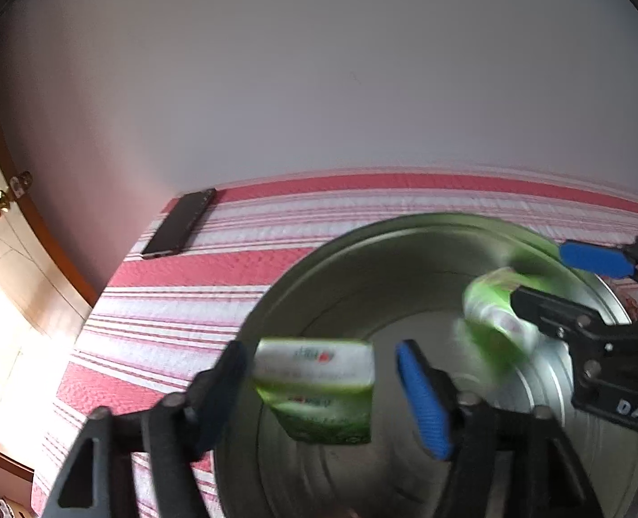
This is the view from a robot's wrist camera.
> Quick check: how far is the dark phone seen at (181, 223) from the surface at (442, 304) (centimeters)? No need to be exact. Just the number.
35
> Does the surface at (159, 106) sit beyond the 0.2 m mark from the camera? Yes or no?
yes
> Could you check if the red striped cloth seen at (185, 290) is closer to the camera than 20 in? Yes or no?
yes
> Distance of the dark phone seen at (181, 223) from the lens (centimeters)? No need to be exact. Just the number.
36
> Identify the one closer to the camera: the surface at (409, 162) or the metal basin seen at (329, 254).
metal basin seen at (329, 254)
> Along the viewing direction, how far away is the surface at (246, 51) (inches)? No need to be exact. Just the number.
12
